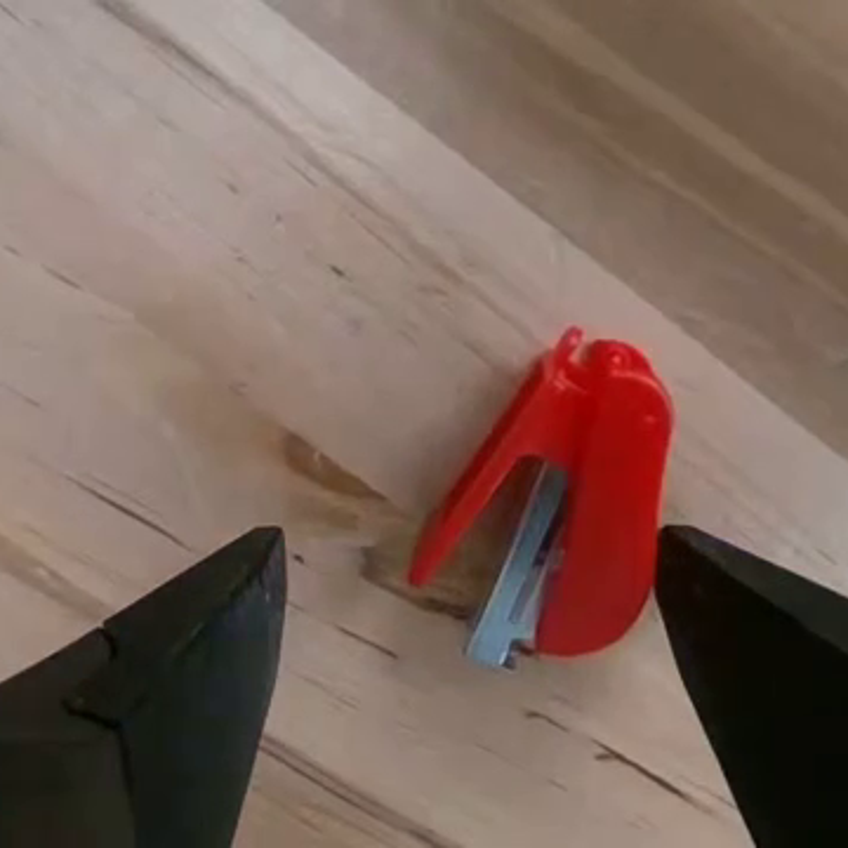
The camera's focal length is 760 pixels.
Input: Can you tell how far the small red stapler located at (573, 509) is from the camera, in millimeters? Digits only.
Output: 108
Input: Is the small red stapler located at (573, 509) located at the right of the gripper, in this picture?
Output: Yep.
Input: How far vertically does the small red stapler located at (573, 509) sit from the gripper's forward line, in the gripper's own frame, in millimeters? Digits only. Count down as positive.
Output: -7
